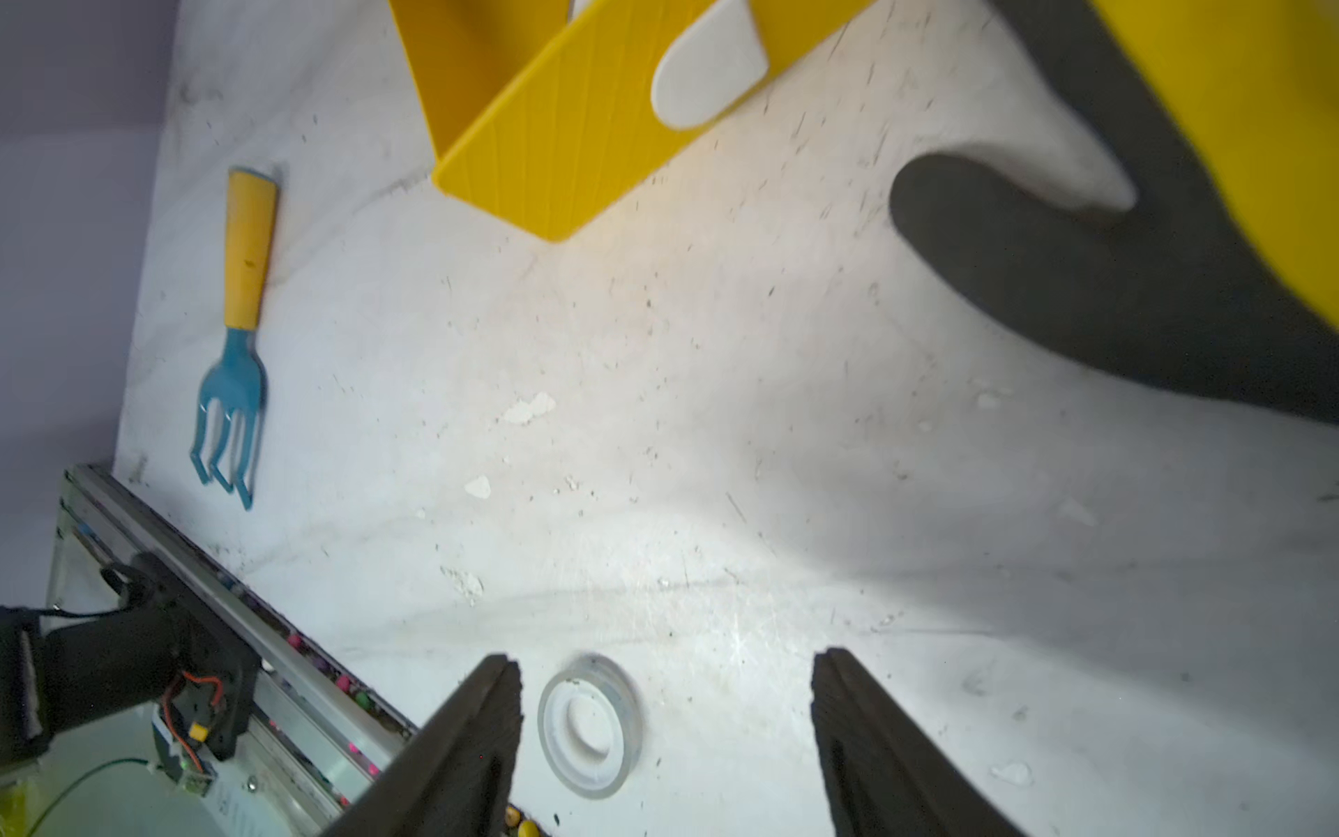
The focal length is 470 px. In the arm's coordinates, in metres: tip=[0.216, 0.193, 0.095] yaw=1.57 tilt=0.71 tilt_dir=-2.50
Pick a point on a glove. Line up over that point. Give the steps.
Glove: at (1155, 298)
Spot straight below the gripper: (769, 578)
Gap right in the picture: about 0.098 m
Gap up in the picture: about 0.076 m
Picture right, in the arm's axes = (cos(yaw), sin(yaw)) = (cos(1.57), sin(1.57)) = (0.001, 1.000)
Picture up, in the arm's axes = (-sin(yaw), cos(yaw)) = (-1.000, 0.001)
Move = gap right * picture right + gap up * picture up = 0.098 * (0.001, 1.000) + 0.076 * (-1.000, 0.001) = (-0.076, 0.098) m
Target = tip + move = (0.216, 0.193) + (-0.076, 0.098) = (0.140, 0.291) m
Distance to move = sqrt((-0.076)^2 + 0.098^2) = 0.124 m
Lined up already (within 0.02 m)? 0.124 >= 0.02, so no
